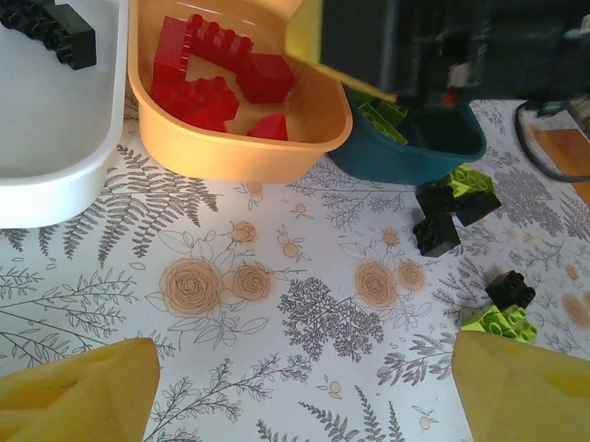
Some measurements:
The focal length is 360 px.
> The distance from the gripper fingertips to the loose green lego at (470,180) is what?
Measured at the fingertips, my distance to the loose green lego at (470,180) is 14.6 inches.
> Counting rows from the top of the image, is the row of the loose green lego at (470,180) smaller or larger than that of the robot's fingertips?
The row number is smaller for the loose green lego at (470,180).
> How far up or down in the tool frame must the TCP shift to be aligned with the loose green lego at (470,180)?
The TCP, moving up or down in the gripper's own frame to center on the loose green lego at (470,180), needs to go 2.4 inches down.
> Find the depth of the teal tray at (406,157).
From the viewpoint of this photo, the teal tray at (406,157) is 12.1 inches away.
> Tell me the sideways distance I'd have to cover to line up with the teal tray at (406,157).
Laterally, the teal tray at (406,157) lies away from the gripper tips by 3.5 inches to the right.
